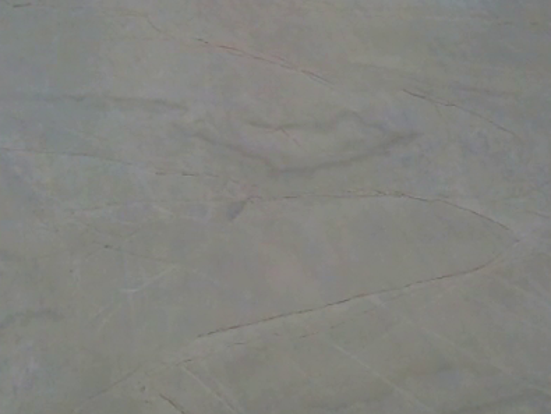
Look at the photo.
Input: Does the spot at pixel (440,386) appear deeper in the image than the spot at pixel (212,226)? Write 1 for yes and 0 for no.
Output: 0
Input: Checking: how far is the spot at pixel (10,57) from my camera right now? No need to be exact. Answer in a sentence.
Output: The spot at pixel (10,57) is at a depth of 10 inches.
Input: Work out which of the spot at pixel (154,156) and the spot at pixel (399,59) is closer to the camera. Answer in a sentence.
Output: The spot at pixel (154,156) and the spot at pixel (399,59) differ in depth, and the closer of them is the spot at pixel (154,156).
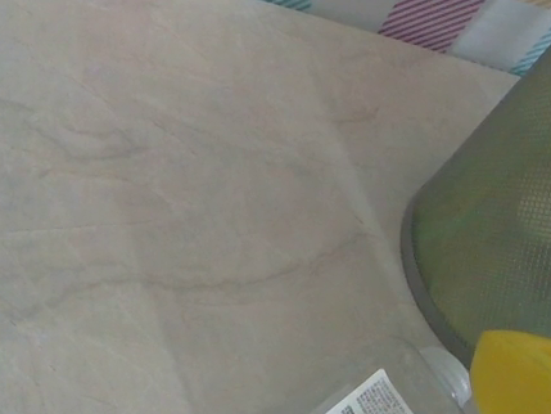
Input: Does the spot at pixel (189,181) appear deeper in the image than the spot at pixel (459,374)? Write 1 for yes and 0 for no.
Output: 1
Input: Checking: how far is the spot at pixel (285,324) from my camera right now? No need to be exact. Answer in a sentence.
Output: The spot at pixel (285,324) is at a depth of 15 inches.
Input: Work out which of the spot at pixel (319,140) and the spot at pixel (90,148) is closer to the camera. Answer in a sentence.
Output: The spot at pixel (319,140) and the spot at pixel (90,148) differ in depth, and the closer of them is the spot at pixel (90,148).
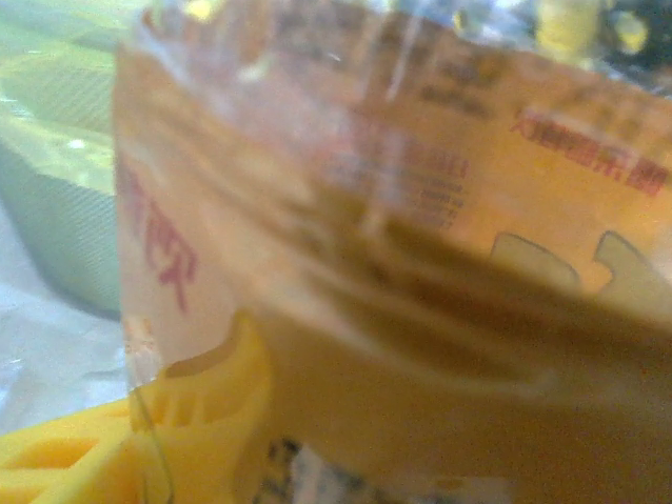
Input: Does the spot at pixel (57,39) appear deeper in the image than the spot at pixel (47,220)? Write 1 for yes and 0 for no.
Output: 0
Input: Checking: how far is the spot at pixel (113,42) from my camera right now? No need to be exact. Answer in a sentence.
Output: The spot at pixel (113,42) is at a depth of 6 inches.
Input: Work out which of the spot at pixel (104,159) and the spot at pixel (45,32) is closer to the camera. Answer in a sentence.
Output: The spot at pixel (104,159) and the spot at pixel (45,32) differ in depth, and the closer of them is the spot at pixel (45,32).
